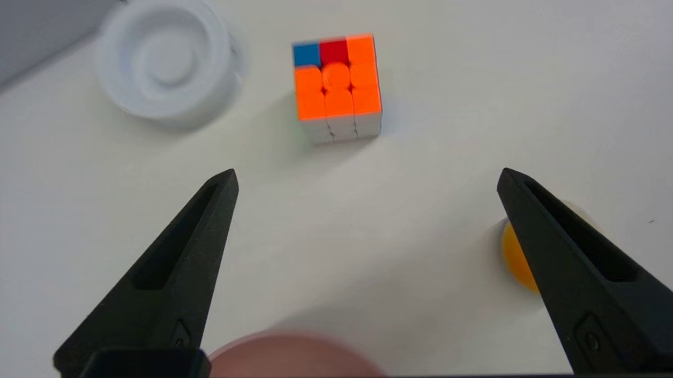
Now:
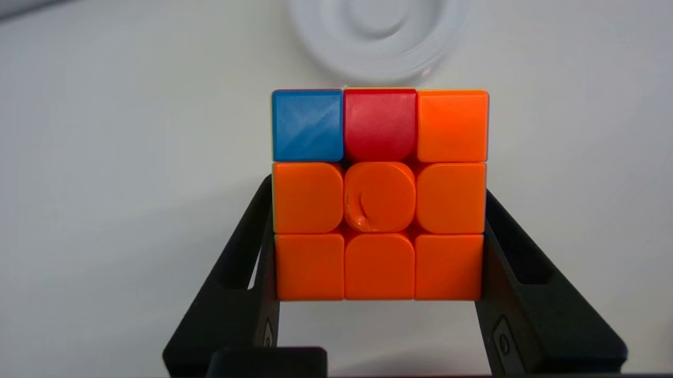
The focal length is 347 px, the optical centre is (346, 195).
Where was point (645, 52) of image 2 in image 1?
[394, 42]
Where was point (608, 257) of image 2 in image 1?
[414, 205]
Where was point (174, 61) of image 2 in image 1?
[38, 148]
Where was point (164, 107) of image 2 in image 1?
[34, 185]
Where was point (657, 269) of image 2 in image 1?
[456, 204]
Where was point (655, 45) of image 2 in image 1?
[399, 35]
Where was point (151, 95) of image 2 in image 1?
[22, 178]
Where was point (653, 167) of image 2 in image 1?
[428, 124]
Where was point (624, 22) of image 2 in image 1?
[372, 26]
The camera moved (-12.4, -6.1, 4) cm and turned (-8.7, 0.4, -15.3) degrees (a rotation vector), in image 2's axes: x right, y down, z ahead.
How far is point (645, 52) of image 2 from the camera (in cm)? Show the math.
Same point in image 1: (394, 42)
Lens distortion: small
With the camera's turn undone = (394, 42) rotated by (8.7, -0.4, 15.3) degrees = (444, -5)
Parallax in x = 444 − 645 = -201 px
Pixels from centre = 444 − 346 = 98 px
Depth = (focal length × move right − pixels from centre × move ahead) / parallax = (347 × (-12.4) − 98 × 4) / (-201) = (-4302.8 − 392) / (-201) = -4694.8 / (-201) = 23.4 cm
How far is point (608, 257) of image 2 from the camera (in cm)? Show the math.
Same point in image 1: (414, 205)
Lens distortion: small
With the camera's turn undone = (414, 205) rotated by (8.7, -0.4, 15.3) degrees = (414, 170)
Parallax in x = 414 − 608 = -194 px
Pixels from centre = 414 − 346 = 68 px
Depth = (focal length × move right − pixels from centre × move ahead) / parallax = (347 × (-12.4) − 68 × 4) / (-194) = (-4302.8 − 272) / (-194) = -4574.8 / (-194) = 23.6 cm
